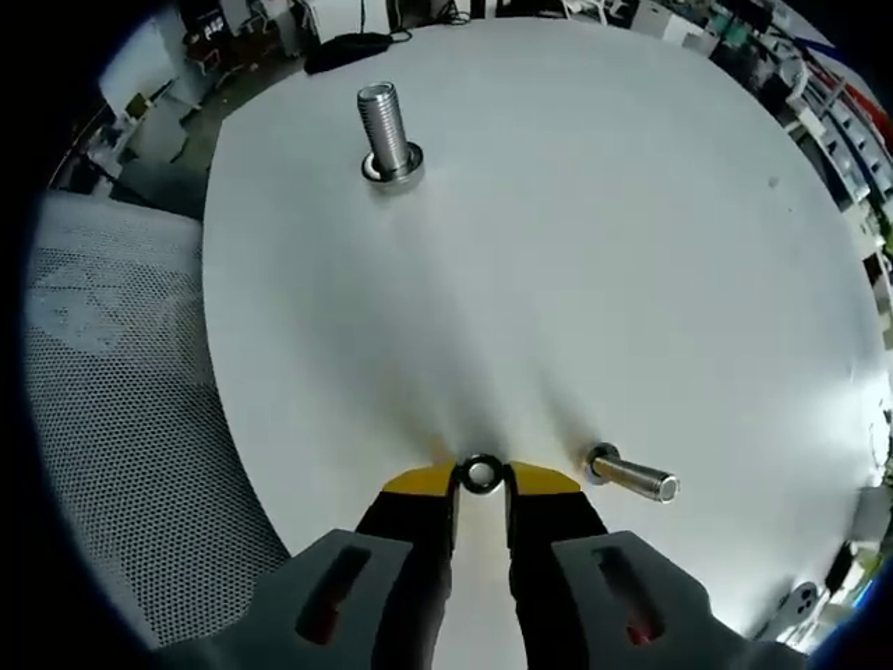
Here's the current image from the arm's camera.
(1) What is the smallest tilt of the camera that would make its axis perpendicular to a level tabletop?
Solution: 14°
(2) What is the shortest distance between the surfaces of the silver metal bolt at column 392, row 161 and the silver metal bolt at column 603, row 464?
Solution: 6.4 in
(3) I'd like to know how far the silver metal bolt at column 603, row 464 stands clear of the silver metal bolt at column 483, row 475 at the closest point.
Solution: 1.6 in
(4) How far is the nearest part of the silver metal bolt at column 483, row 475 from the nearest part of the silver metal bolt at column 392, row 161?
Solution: 5.7 in
